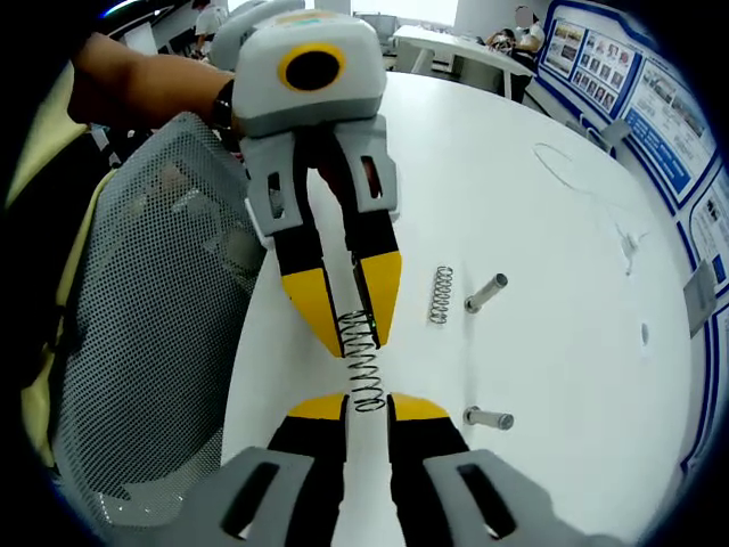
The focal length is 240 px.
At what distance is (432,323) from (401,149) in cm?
24.9

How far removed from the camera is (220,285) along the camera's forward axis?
0.207m

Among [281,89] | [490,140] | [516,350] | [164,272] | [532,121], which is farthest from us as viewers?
[532,121]

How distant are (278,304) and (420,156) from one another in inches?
10.62

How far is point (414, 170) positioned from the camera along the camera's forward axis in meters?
0.288

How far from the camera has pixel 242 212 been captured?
0.219 meters

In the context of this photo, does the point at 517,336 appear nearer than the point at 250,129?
No

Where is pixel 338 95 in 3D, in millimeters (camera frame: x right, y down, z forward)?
(-14, -90, 89)

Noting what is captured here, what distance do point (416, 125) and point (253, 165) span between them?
0.344 metres

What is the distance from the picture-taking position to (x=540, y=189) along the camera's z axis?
29.3 centimetres

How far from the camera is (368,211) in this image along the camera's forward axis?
0.115 meters

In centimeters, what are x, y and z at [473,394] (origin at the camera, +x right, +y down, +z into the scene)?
(9.1, 9.7, 17.9)

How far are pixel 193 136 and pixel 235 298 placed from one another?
0.562 ft

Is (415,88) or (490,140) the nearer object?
(490,140)

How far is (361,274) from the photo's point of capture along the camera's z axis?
11.7 cm

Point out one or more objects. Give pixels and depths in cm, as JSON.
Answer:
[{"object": "loose spring", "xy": [441, 294], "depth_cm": 21.6}, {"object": "table", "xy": [547, 171], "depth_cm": 32.0}]

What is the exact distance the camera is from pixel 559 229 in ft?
0.855

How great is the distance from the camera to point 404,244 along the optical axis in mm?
239
